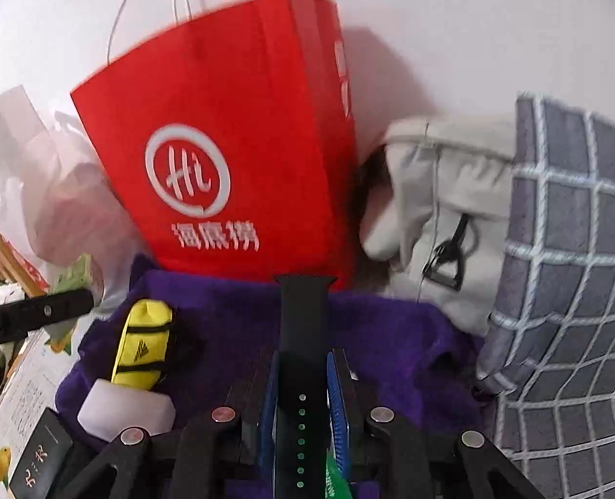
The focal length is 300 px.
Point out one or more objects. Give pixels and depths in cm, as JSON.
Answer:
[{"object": "black watch strap", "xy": [302, 388], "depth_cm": 10.6}]

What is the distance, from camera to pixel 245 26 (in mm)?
143

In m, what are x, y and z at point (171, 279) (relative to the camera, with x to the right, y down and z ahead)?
(-0.154, 0.032, 0.315)

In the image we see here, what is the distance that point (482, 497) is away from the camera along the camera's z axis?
0.04 m

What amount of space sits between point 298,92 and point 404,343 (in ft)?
0.65

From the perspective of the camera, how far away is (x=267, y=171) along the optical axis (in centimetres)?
20.8

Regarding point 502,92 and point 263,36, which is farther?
point 502,92

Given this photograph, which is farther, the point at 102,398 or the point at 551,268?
the point at 102,398

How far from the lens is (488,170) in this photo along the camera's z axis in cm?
16.6

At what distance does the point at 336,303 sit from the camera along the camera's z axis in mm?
257

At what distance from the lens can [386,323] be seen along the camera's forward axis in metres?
0.24

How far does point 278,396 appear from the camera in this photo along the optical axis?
10.4 centimetres

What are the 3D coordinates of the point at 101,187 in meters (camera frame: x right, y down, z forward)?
(-0.274, -0.092, 0.328)

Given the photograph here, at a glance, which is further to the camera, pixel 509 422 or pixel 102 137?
pixel 102 137

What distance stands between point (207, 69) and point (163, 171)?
3.92 inches

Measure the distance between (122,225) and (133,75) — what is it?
0.21m

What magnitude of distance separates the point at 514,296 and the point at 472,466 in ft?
0.40

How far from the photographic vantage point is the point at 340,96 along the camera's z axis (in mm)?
220
